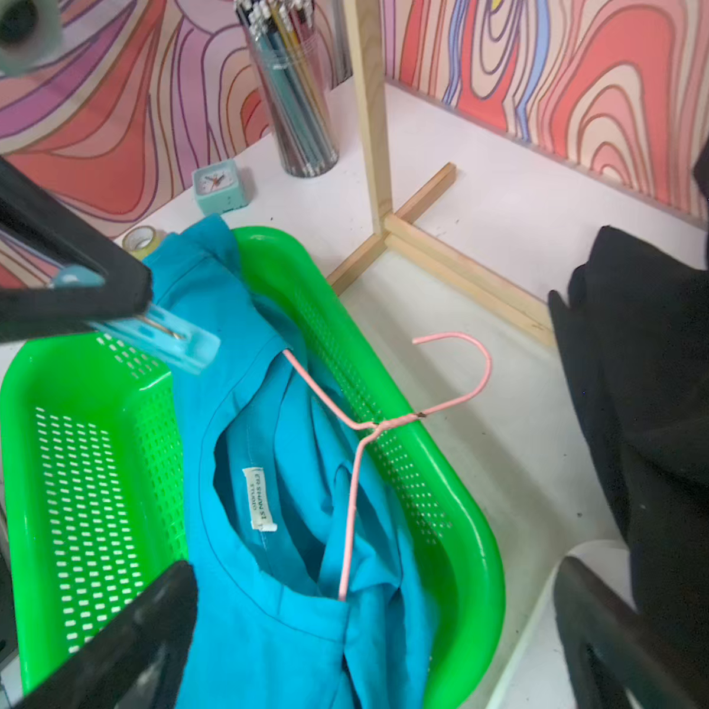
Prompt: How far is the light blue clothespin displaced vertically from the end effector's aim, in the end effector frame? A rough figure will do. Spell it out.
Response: Up by three centimetres.

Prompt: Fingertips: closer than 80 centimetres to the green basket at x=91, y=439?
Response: Yes.

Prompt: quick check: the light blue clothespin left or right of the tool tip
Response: Left.

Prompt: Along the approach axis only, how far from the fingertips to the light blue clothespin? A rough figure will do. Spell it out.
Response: Seven centimetres.

